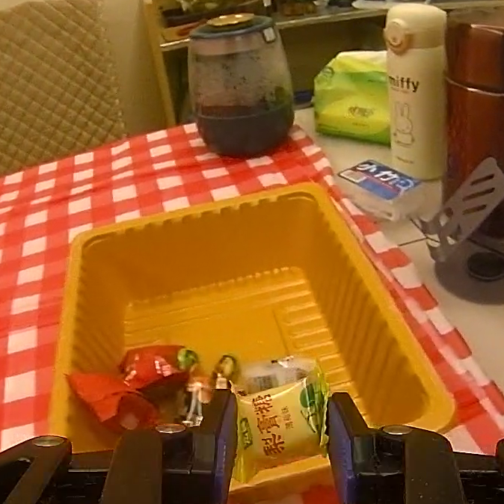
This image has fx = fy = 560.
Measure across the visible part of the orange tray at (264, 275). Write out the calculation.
True size ≈ 22.0 cm
Edges: (60, 325), (395, 306)
Size in the image = √((395 - 60)² + (325 - 306)²) = 336 px
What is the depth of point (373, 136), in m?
0.670
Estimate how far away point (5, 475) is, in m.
0.080
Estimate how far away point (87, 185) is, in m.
0.680
